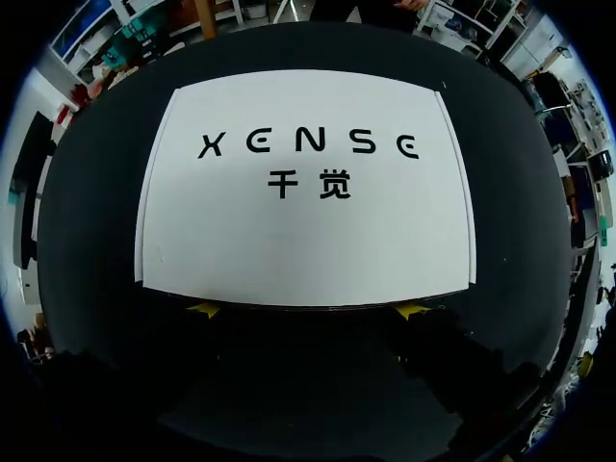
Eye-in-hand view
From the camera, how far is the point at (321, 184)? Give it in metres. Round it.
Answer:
0.08
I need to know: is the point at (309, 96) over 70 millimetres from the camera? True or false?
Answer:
True.
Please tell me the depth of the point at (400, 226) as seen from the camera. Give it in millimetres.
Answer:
80
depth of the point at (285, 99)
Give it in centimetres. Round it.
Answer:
9
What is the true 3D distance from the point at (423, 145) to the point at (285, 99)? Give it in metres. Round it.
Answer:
0.08
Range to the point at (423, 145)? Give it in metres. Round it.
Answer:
0.09
